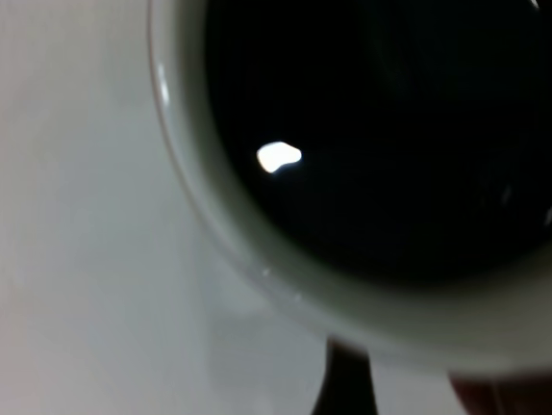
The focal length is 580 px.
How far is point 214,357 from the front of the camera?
0.180m

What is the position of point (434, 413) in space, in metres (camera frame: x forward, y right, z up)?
(0.186, 0.050, -0.065)

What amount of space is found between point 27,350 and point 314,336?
87 millimetres

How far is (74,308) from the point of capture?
0.575 feet

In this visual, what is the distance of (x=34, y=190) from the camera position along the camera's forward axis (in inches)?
6.61

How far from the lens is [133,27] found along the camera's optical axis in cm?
16.0

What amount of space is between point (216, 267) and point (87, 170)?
1.83 inches

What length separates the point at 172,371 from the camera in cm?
18.0

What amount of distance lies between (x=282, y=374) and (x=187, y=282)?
41 mm

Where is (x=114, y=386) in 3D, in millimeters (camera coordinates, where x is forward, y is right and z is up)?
(181, -50, -55)

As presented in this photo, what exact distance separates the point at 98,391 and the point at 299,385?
62mm

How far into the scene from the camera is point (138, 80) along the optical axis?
6.41 inches

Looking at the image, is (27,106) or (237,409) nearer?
(27,106)

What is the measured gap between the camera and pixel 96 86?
0.534 ft

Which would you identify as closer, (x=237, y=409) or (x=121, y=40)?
(x=121, y=40)

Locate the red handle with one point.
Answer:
(510, 412)

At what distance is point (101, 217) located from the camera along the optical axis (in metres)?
0.170
